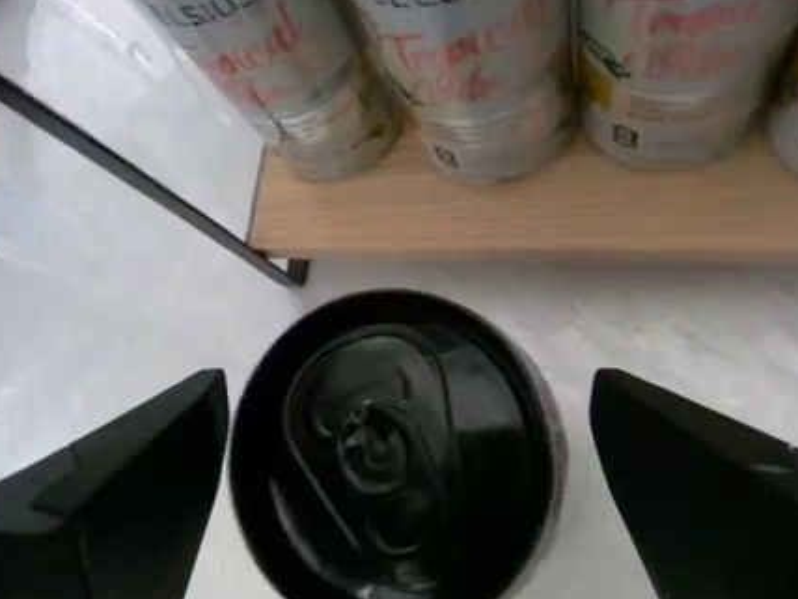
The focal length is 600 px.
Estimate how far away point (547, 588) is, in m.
0.213
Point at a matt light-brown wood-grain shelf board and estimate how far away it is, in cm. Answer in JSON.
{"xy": [737, 211], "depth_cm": 19.3}
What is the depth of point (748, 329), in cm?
21.4
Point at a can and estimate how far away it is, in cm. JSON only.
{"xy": [687, 27], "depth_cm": 14.4}
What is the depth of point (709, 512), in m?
0.077
